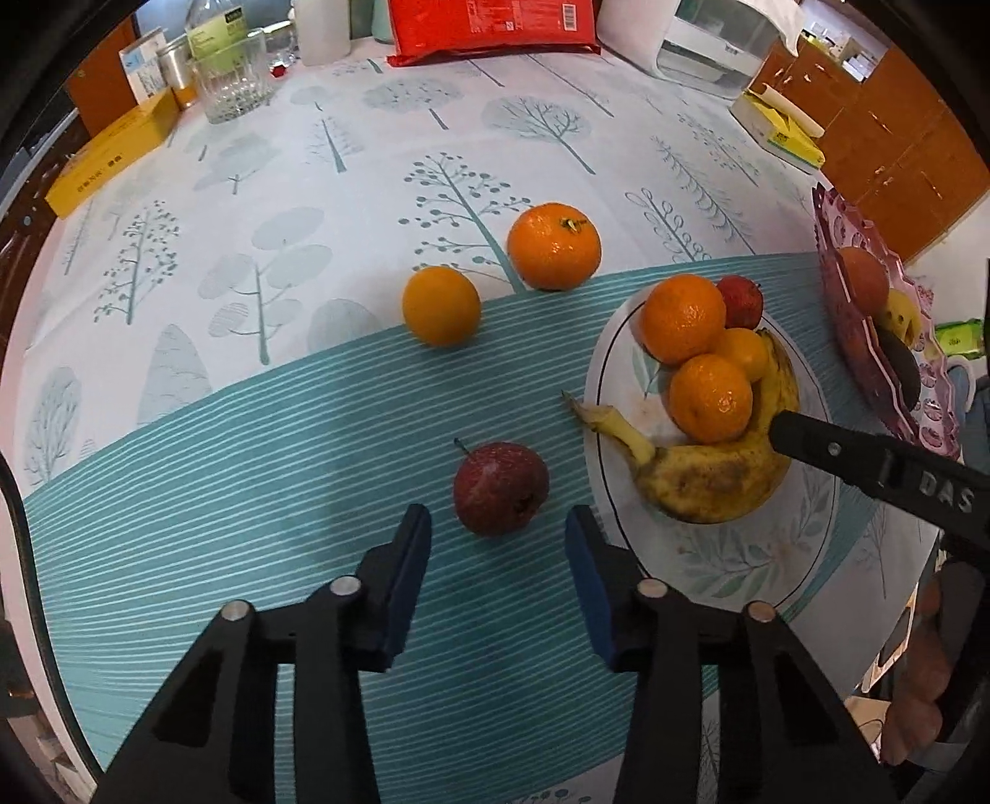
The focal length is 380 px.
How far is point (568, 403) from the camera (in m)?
0.17
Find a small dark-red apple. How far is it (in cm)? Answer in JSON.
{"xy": [500, 488], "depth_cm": 12.3}
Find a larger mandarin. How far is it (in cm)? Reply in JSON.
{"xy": [554, 247], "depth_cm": 15.3}
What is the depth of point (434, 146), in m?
0.21
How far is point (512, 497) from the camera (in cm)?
12.5
